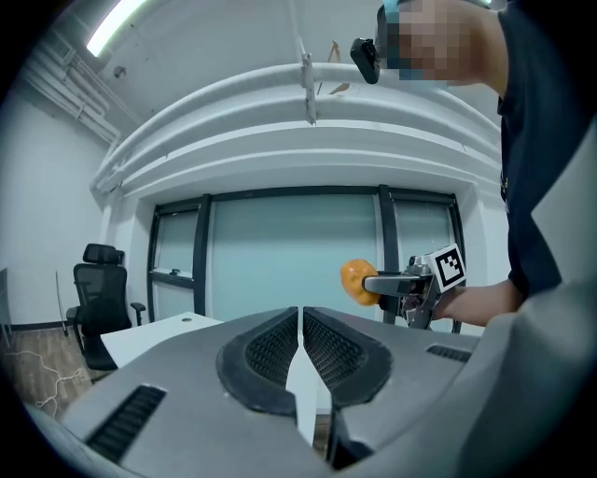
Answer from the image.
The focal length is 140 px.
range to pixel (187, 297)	1.23 m
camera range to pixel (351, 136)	0.88 m
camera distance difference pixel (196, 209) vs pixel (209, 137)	0.52 m
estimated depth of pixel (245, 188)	1.24 m
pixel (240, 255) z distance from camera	1.25 m
